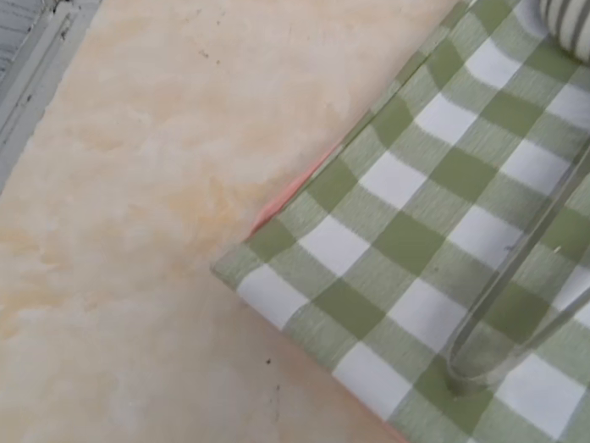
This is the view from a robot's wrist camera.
Query: Quick one: depth of the spot at pixel <290, 20>? Report lengths in cm. A rough figure will do.
Result: 35 cm.
Query: In this photo, does the spot at pixel <571, 96> lie less than 10 cm from the point the shot was taken from? Reply YES or NO.
Result: NO.
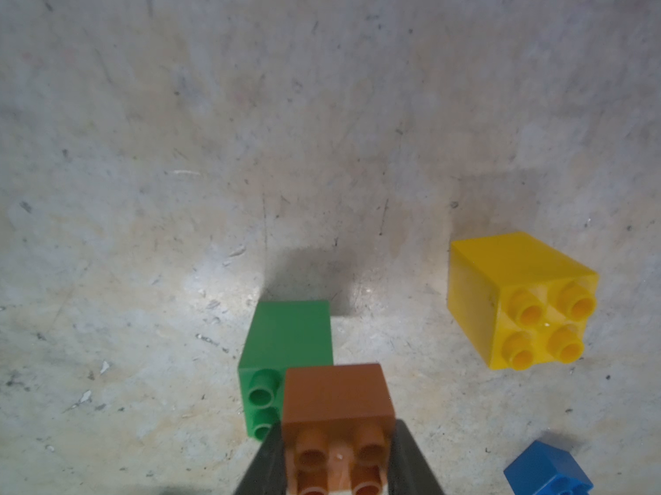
Query: Quick one: depth of the spot at pixel <610, 477>? Report lengths in cm. A rough figure will do.
Result: 19 cm.
Query: In this photo, does the spot at pixel <48, 264> lie less than 5 cm from the point the shot was taken from? Reply YES or NO.
Result: NO.
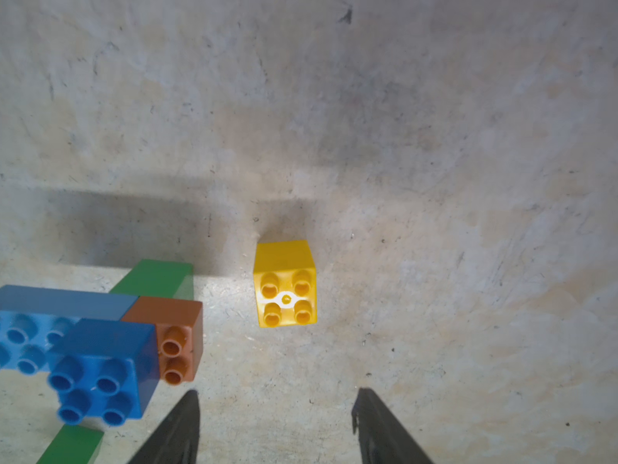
Query: Quick one: depth of the spot at pixel <132, 346>? Report lengths in cm. A rough figure will do.
Result: 9 cm.
Query: In this photo, does the spot at pixel <164, 328> lie less than 26 cm from the point the shot was taken from? Reply YES or NO.
Result: YES.
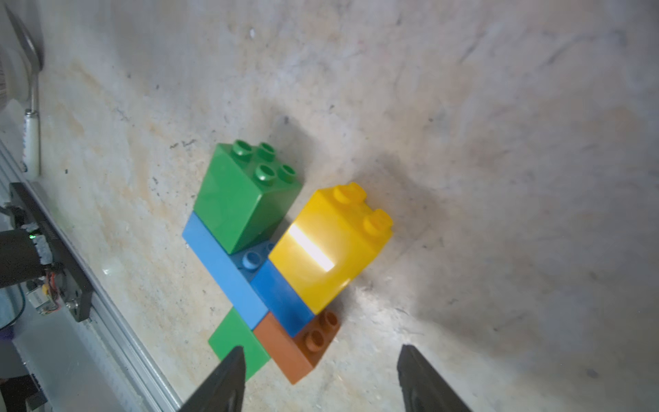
Query: Quick one: depth of the spot at pixel <238, 232>? Report lengths in cm. A rough figure will do.
Result: 11 cm.
Query: In this photo, does the spot at pixel <492, 327> lie less than 7 cm from the point the shot was taken from? Reply YES or NO.
Result: NO.
